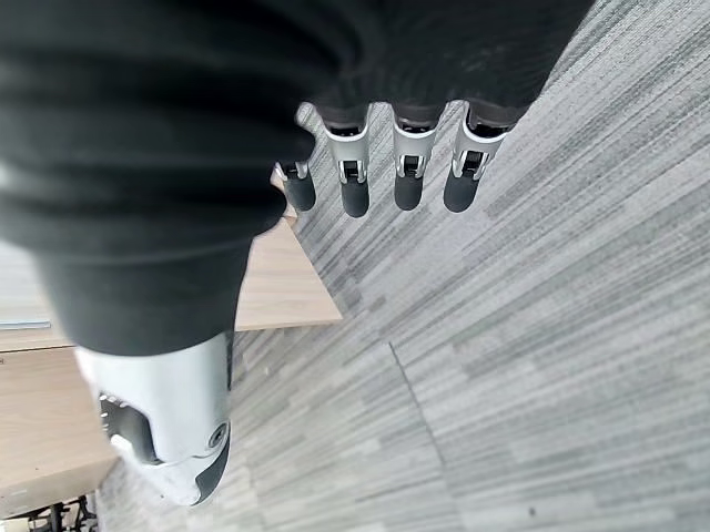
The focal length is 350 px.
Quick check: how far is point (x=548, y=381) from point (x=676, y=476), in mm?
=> It comes to 198 millimetres.
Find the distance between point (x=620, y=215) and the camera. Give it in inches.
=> Around 20.6 inches.
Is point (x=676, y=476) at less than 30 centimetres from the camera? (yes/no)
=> no
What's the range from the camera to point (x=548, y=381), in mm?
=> Looks like 604 millimetres.
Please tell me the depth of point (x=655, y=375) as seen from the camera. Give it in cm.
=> Roughly 50.2 centimetres from the viewpoint.
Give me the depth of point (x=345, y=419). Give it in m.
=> The camera is 0.980 metres from point (x=345, y=419).
